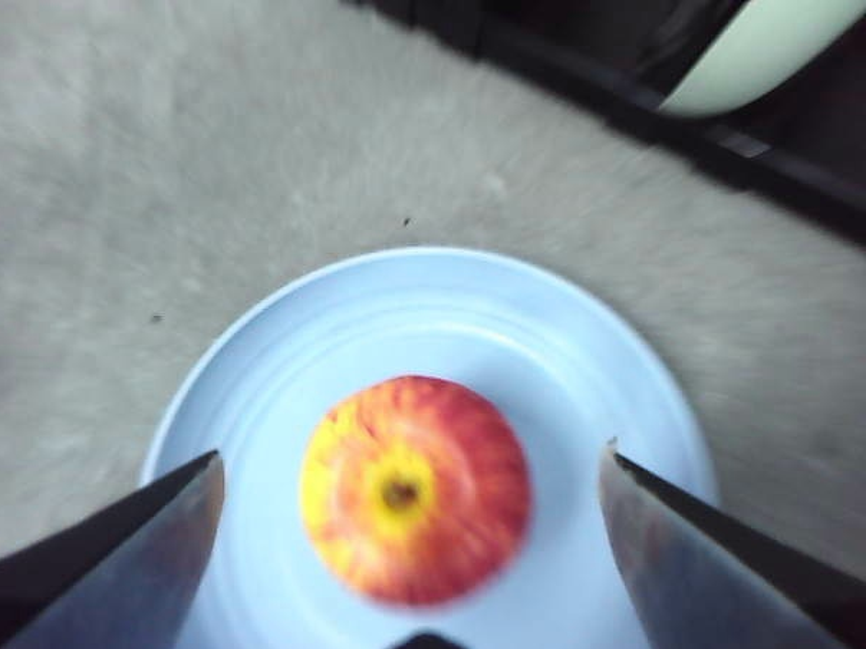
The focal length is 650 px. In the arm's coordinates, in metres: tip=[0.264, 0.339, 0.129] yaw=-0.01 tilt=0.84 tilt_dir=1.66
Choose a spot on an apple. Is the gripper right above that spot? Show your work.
Apple: pixel (414, 490)
Going straight down, the gripper lands at: (432, 513)
Gap right in the image ≈ -0.004 m
Gap up in the image ≈ 0.006 m
Image right, in the arm's axes = (cos(yaw), sin(yaw)) = (cos(-0.01), sin(-0.01)) = (1.000, -0.010)
Image up, in the arm's axes = (-sin(yaw), cos(yaw)) = (0.010, 1.000)
Move = gap right × image right + gap up × image up = -0.004 × (1.000, -0.010) + 0.006 × (0.010, 1.000) = (-0.004, 0.006) m
Target = tip + move = (0.264, 0.339) + (-0.004, 0.006) = (0.260, 0.345) m
Distance to move = √((-0.004)² + 0.006²) = 0.007 m
Lined up (within 0.02 m)? 0.007 < 0.02, so yes
